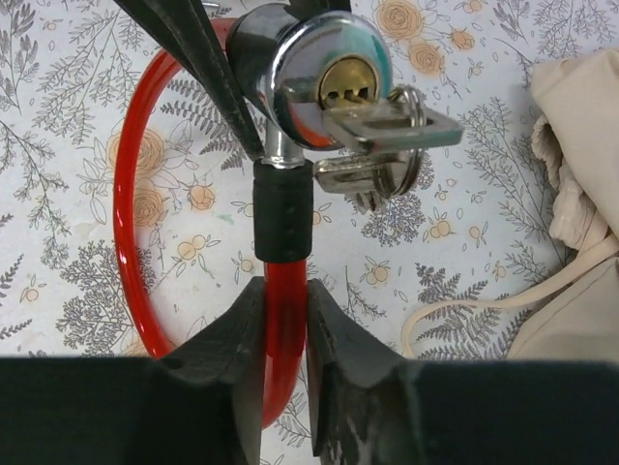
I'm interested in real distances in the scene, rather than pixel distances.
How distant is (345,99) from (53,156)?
0.274 meters

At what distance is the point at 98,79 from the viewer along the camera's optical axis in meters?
0.299

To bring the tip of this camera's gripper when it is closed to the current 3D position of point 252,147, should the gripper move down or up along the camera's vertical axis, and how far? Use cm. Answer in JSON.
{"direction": "up", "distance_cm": 4.3}

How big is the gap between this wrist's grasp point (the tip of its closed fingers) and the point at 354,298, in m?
0.149

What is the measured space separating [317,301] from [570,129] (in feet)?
0.816

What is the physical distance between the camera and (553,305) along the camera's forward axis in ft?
0.930

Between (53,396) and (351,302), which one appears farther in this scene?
(351,302)

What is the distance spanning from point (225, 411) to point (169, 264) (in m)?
0.242

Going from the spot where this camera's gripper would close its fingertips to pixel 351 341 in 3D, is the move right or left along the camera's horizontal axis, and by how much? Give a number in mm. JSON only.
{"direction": "right", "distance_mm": 17}

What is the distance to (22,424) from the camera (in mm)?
30

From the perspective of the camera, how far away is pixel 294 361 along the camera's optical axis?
0.133 m

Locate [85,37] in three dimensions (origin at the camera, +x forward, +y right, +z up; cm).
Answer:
(30.5, -16.8, 14.7)

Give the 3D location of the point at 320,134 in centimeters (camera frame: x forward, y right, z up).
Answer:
(8.3, 0.2, 1.9)

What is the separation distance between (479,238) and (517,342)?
0.076 meters

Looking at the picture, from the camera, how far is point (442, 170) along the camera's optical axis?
32.3 centimetres

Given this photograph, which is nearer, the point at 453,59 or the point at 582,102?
the point at 582,102

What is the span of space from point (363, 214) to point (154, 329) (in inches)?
6.34

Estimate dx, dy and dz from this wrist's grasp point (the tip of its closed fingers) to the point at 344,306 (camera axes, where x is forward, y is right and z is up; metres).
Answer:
(0.139, 0.032, -0.031)

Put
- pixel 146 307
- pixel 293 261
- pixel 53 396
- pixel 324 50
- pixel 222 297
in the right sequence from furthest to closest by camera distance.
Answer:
pixel 222 297
pixel 146 307
pixel 293 261
pixel 324 50
pixel 53 396

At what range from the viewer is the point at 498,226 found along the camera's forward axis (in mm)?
319

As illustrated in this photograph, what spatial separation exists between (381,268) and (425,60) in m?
0.176

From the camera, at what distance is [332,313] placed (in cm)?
10.7

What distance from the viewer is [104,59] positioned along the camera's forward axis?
303 millimetres

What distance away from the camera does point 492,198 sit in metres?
0.324

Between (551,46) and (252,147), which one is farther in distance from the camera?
(551,46)

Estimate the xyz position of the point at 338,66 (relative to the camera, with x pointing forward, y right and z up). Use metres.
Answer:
(0.078, 0.005, 0.031)

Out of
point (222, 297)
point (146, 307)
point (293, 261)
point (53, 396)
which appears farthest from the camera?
point (222, 297)
